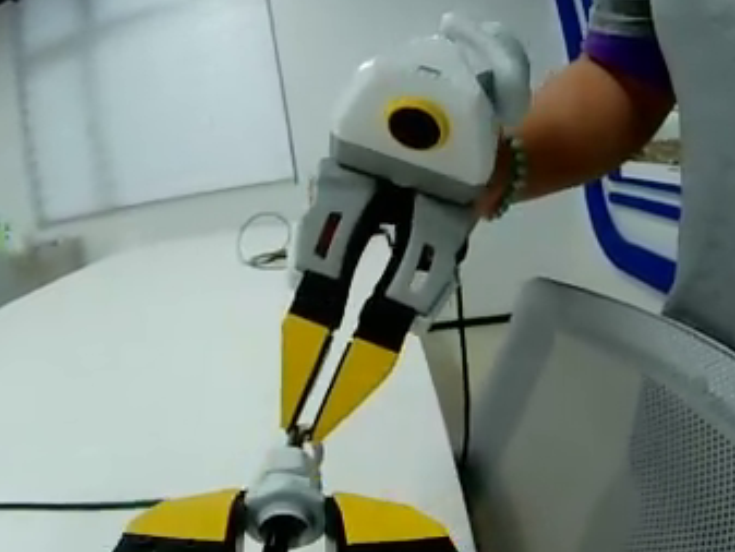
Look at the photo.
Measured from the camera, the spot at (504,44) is 7.4 in away.
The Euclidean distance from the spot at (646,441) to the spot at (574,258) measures 91.0 in.
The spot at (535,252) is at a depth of 91.6 in.
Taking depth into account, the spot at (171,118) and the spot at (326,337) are 93.4 in apart.
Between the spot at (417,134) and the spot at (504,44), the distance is 2.4 in.
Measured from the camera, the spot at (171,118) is 85.6 in away.
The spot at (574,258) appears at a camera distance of 91.2 in.
